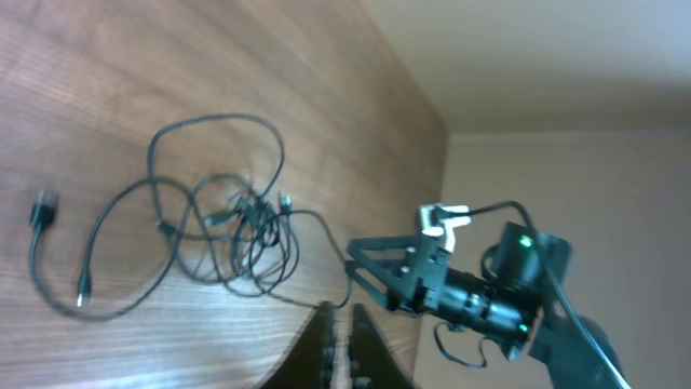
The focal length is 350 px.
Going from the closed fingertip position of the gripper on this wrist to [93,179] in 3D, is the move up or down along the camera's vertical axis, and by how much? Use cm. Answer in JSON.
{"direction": "up", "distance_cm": 4.7}

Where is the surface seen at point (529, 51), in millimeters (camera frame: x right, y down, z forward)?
(357, -280, 675)

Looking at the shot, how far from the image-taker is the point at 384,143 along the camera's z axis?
2.427ft

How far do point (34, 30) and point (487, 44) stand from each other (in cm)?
68.2

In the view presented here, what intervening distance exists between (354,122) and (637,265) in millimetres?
703

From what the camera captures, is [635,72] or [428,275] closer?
[428,275]

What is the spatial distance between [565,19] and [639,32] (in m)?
0.128

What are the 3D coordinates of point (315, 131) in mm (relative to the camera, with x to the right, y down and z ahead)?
(-48, -101, 553)

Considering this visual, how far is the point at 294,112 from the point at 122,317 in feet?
1.076

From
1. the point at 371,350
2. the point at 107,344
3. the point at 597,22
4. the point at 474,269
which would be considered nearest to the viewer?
the point at 371,350

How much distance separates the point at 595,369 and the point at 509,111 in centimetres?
72.4

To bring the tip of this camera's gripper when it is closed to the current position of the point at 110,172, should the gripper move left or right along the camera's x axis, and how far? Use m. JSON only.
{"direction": "left", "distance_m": 0.214}

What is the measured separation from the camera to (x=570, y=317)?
331mm

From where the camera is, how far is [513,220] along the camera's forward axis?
0.921m

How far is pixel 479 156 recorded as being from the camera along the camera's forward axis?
40.07 inches

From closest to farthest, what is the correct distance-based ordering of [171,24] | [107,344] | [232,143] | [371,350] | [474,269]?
[371,350], [107,344], [171,24], [232,143], [474,269]

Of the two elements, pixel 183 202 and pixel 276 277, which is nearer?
pixel 183 202

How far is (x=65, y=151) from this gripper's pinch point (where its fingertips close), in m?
0.310

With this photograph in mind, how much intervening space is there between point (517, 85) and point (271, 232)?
0.648m

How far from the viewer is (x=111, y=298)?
12.73 inches

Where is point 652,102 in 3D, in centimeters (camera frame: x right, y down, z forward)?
(66.8, -20.3, 75.4)

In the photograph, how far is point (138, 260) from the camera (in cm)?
34.1

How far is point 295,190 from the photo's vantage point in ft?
1.715

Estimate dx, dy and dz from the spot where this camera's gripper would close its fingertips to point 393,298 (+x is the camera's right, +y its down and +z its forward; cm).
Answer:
(5.8, 9.1, 32.7)

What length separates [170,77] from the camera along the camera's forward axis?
14.09 inches

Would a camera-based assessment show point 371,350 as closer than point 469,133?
Yes

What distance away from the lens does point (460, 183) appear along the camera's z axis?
3.368 ft
